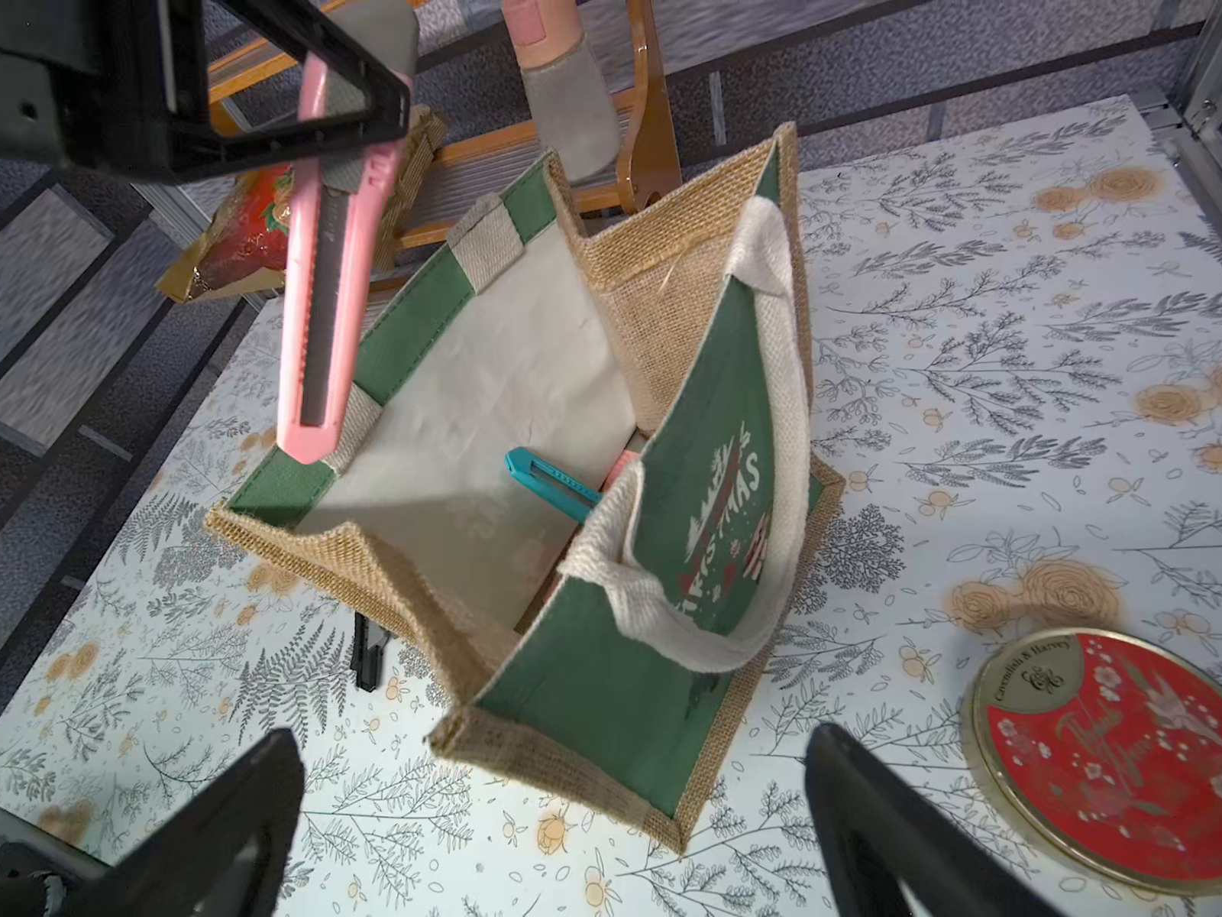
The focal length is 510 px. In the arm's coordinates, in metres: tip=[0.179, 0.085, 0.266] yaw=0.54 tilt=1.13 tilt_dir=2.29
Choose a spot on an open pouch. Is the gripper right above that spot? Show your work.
Open pouch: pixel (600, 714)
Where the gripper would land: (716, 834)
Error right in the picture ~ -0.018 m
Error up in the picture ~ 0.027 m
Picture right, in the arm's axes = (cos(yaw), sin(yaw)) = (cos(0.54), sin(0.54)) = (0.858, 0.514)
Picture up, in the arm's axes = (-sin(yaw), cos(yaw)) = (-0.514, 0.858)
Move = error right * picture right + error up * picture up = -0.018 * (0.858, 0.514) + 0.027 * (-0.514, 0.858) = (-0.029, 0.014) m
Goal = tip + move = (0.179, 0.085) + (-0.029, 0.014) = (0.150, 0.099) m
Distance to move = sqrt((-0.029)**2 + 0.014**2) = 0.032 m
Lined up (within 0.02 m)? 0.032 >= 0.02, so no
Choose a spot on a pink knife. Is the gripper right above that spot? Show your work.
Pink knife: pixel (328, 301)
Where the gripper would land: (716, 834)
Error right in the picture ~ -0.086 m
Error up in the picture ~ 0.145 m
Picture right, in the arm's axes = (cos(yaw), sin(yaw)) = (cos(0.54), sin(0.54)) = (0.858, 0.514)
Picture up, in the arm's axes = (-sin(yaw), cos(yaw)) = (-0.514, 0.858)
Move = error right * picture right + error up * picture up = -0.086 * (0.858, 0.514) + 0.145 * (-0.514, 0.858) = (-0.148, 0.080) m
Goal = tip + move = (0.179, 0.085) + (-0.148, 0.080) = (0.031, 0.165) m
Distance to move = sqrt((-0.148)**2 + 0.080**2) = 0.168 m
Lined up (within 0.02 m)? 0.168 >= 0.02, so no
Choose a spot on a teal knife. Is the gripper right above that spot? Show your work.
Teal knife: pixel (548, 481)
Where the gripper would land: (716, 834)
Error right in the picture ~ -0.064 m
Error up in the picture ~ 0.176 m
Picture right, in the arm's axes = (cos(yaw), sin(yaw)) = (cos(0.54), sin(0.54)) = (0.858, 0.514)
Picture up, in the arm's axes = (-sin(yaw), cos(yaw)) = (-0.514, 0.858)
Move = error right * picture right + error up * picture up = -0.064 * (0.858, 0.514) + 0.176 * (-0.514, 0.858) = (-0.145, 0.118) m
Goal = tip + move = (0.179, 0.085) + (-0.145, 0.118) = (0.034, 0.203) m
Distance to move = sqrt((-0.145)**2 + 0.118**2) = 0.187 m
Lined up (within 0.02 m)? 0.187 >= 0.02, so no
